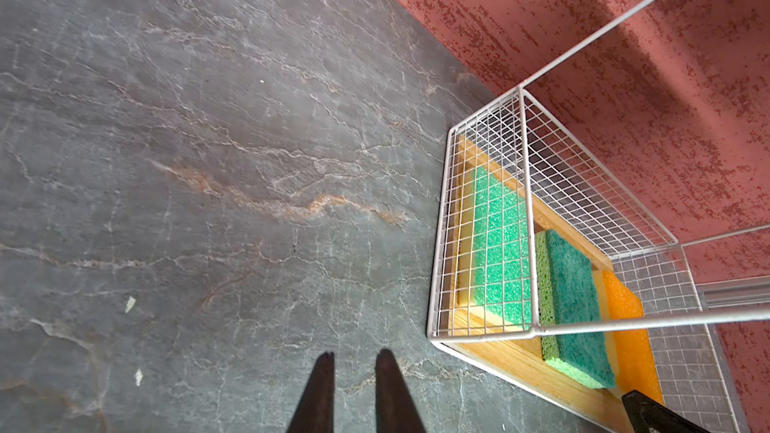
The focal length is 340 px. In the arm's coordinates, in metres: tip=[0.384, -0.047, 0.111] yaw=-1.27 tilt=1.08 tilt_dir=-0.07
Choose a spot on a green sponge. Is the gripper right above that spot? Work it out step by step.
Green sponge: pixel (502, 265)
Going straight down, the gripper lands at: (236, 376)
Offset right in the image: about 0.184 m
Offset up in the image: about 0.070 m
Image right, in the arm's axes = (cos(yaw), sin(yaw)) = (cos(-1.27), sin(-1.27)) = (0.296, -0.955)
Image up, in the arm's axes = (-sin(yaw), cos(yaw)) = (0.955, 0.296)
Move = offset right * image right + offset up * image up = 0.184 * (0.296, -0.955) + 0.070 * (0.955, 0.296) = (0.121, -0.155) m
New position = tip + move = (0.384, -0.047) + (0.121, -0.155) = (0.505, -0.202) m
Distance to move = sqrt(0.121^2 + (-0.155)^2) = 0.197 m
Lined up (within 0.02 m)? 0.197 >= 0.02, so no
